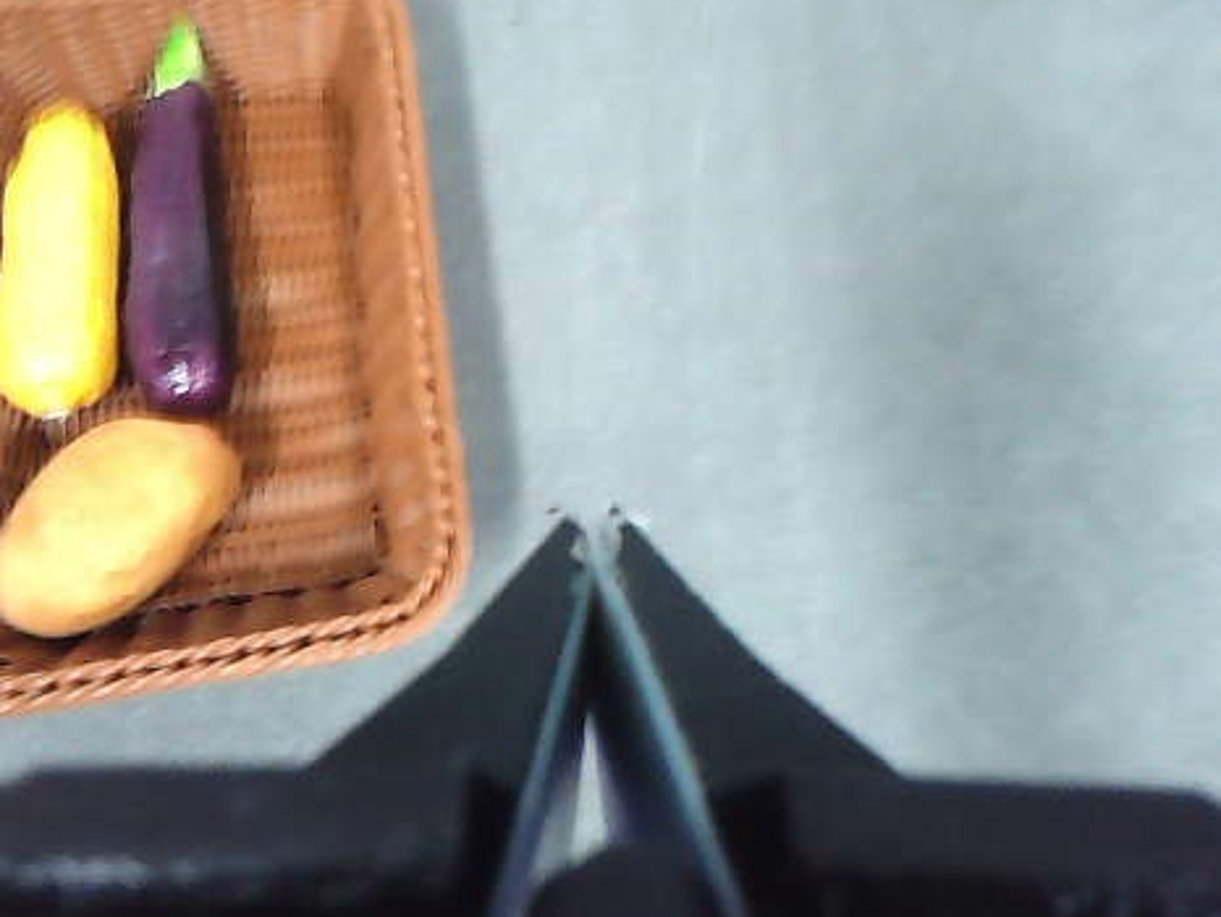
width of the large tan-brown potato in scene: 6 cm.
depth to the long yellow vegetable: 45 cm.
